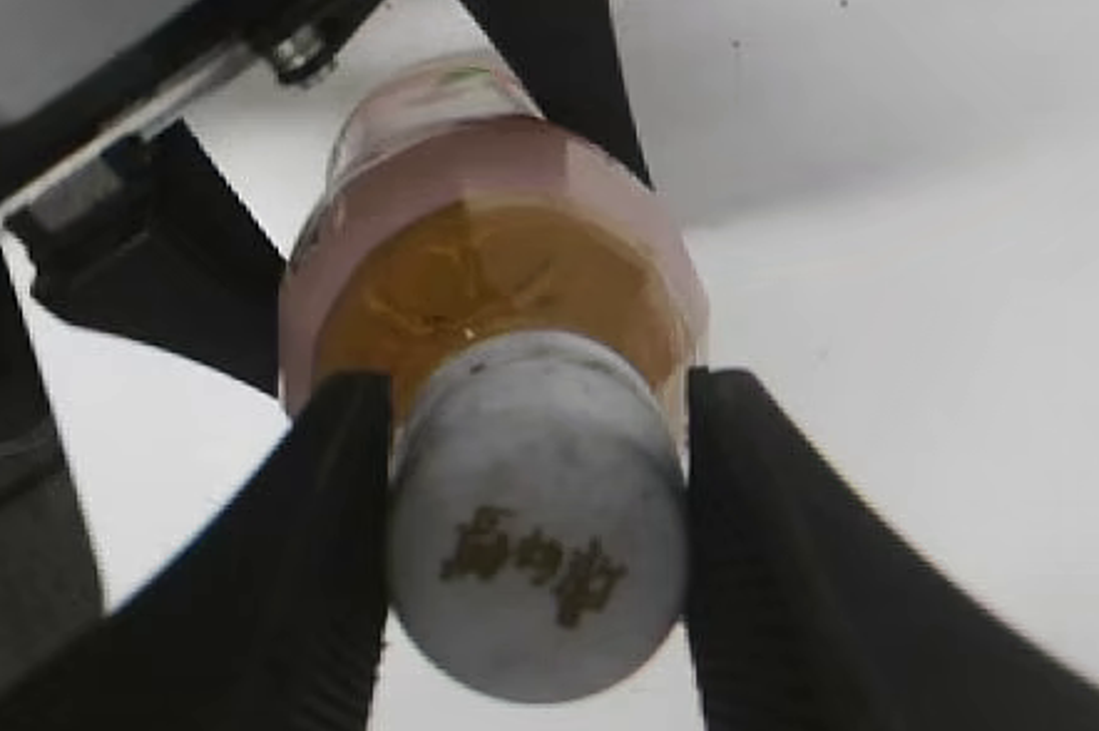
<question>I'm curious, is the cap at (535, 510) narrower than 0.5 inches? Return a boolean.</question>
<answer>false</answer>
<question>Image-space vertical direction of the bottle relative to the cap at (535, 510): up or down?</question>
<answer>up</answer>
